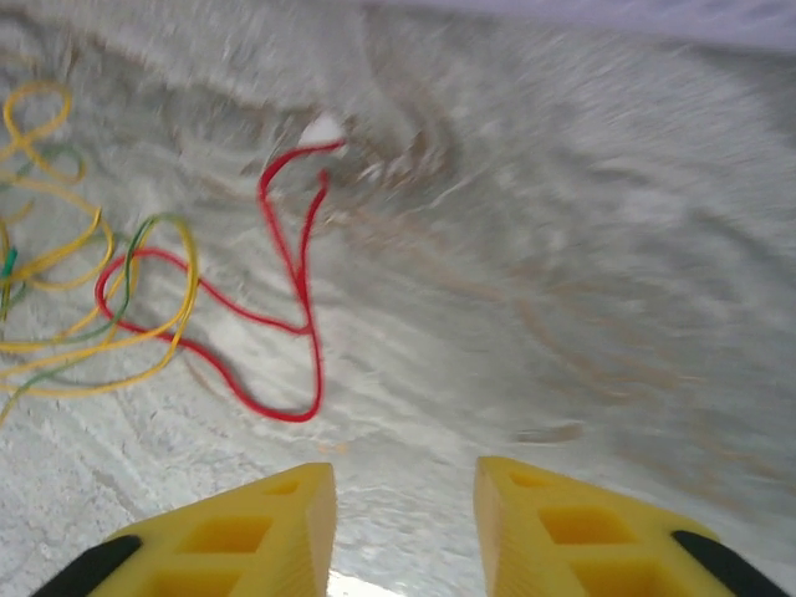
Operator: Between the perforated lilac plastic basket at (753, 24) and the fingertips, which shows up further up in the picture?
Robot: In the picture, the perforated lilac plastic basket at (753, 24) appears further up.
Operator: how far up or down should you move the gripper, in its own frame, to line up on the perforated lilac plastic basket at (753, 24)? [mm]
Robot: You'd move 87mm up.
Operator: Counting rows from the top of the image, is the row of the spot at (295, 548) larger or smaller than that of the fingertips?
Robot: The row number is larger for the spot at (295, 548).
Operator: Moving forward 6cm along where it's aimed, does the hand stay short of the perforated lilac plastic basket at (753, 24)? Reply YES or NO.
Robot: YES
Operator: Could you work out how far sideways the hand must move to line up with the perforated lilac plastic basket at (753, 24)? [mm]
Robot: Roughly 122mm to the right.
